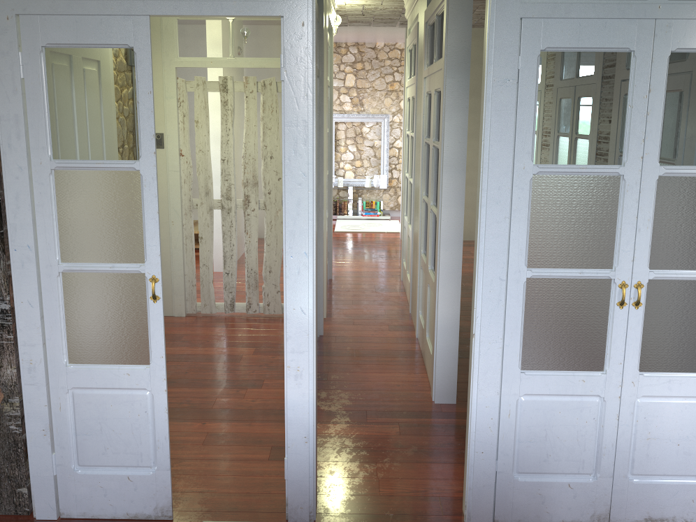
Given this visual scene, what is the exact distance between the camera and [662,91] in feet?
7.83

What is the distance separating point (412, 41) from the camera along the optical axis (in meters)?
5.75

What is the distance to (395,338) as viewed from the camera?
511 centimetres

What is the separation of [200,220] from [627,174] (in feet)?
12.6

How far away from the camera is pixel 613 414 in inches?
107

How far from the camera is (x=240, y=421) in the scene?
3749 millimetres

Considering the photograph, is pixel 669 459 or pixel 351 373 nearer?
pixel 669 459

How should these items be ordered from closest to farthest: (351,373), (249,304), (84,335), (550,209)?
1. (550,209)
2. (84,335)
3. (351,373)
4. (249,304)

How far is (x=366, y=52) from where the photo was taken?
34.0ft

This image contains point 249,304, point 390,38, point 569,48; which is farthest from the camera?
point 390,38

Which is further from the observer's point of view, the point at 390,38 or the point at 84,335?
the point at 390,38

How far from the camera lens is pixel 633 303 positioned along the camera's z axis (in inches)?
102

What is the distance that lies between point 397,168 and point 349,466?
26.4 ft

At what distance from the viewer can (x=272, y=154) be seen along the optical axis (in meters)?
5.30

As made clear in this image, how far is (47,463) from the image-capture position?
279 cm

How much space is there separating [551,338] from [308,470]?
47.2 inches

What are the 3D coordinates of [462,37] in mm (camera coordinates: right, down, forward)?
(658, -1278, 3470)

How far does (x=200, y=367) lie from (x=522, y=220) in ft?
9.30

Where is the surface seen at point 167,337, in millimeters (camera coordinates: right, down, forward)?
(-1476, 620, 5103)

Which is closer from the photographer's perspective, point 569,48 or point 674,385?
point 569,48

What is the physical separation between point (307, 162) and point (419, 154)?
8.90 feet

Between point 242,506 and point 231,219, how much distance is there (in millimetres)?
2944

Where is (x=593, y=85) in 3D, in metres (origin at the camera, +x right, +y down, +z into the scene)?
(0.97, -0.69, 2.40)
